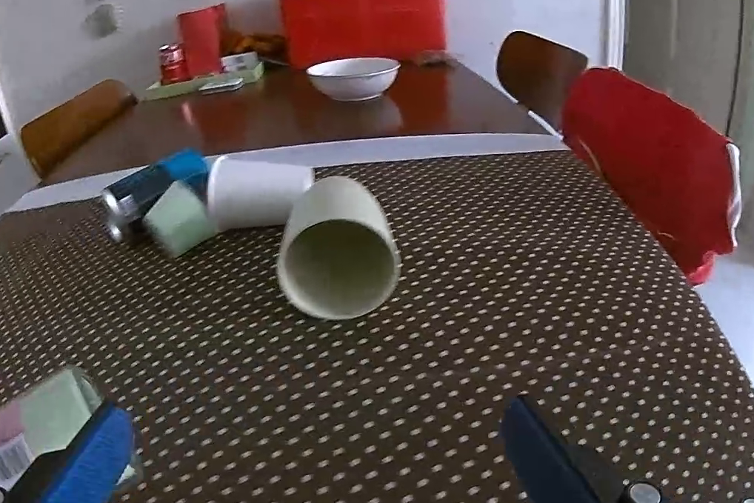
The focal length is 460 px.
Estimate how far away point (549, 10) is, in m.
1.127
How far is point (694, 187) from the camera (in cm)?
40.4
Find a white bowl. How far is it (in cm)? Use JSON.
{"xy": [361, 78], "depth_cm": 74.7}
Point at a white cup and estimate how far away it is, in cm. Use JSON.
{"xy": [247, 191], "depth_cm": 40.8}
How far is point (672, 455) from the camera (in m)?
0.191
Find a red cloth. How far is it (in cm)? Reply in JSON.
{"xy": [658, 155], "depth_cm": 48.7}
